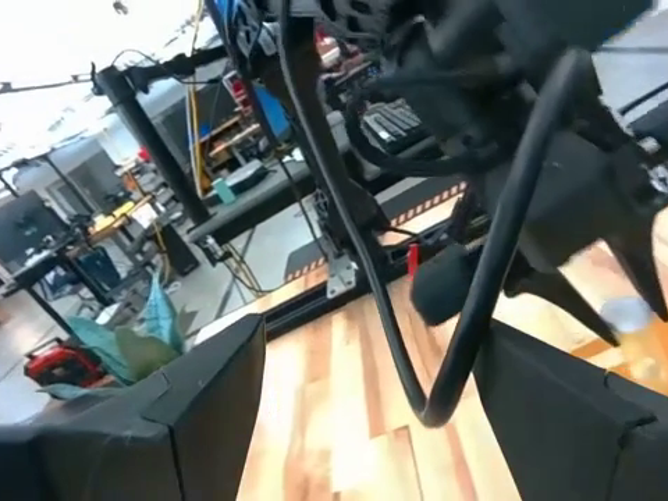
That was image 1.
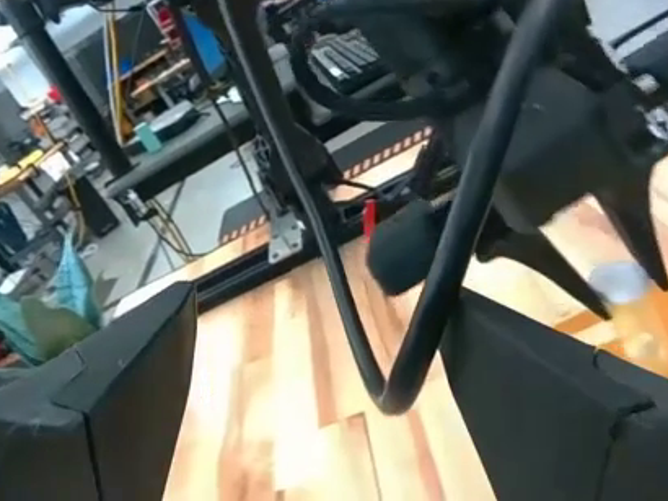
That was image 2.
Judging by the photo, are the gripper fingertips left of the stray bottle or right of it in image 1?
Left.
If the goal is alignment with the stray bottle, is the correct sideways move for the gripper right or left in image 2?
Right.
